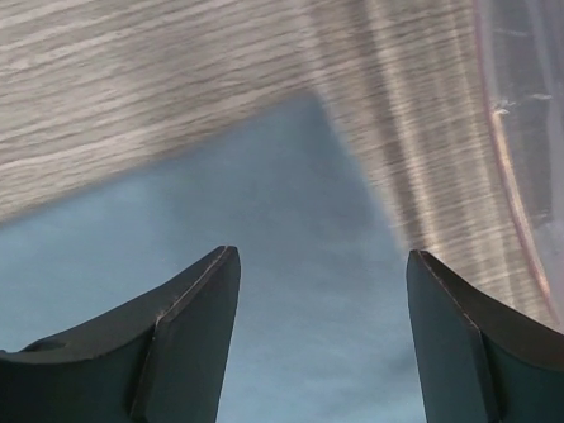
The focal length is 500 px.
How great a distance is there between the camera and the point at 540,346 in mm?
72

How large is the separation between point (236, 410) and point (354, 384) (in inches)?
1.93

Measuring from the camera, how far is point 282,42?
6.75 inches

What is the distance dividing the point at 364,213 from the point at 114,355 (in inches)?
5.07

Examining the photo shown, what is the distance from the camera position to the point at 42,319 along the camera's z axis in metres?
0.20

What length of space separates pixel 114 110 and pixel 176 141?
0.02 meters

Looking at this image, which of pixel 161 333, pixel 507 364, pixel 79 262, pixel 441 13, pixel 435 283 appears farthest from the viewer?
pixel 79 262

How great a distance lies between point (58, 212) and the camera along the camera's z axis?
7.33 inches

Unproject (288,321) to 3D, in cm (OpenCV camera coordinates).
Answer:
(0.3, 4.3, 19.5)

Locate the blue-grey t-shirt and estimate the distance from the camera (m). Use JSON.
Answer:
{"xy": [176, 226], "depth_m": 0.187}

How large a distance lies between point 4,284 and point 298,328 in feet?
0.36

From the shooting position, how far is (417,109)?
17.6 cm

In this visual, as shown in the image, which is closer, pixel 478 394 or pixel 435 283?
pixel 478 394

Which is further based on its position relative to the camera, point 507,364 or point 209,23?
point 209,23

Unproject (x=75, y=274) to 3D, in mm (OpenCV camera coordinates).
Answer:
(-76, 23, 192)

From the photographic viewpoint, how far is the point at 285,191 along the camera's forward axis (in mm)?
183

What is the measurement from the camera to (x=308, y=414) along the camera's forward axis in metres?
0.20

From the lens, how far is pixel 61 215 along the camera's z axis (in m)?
0.19
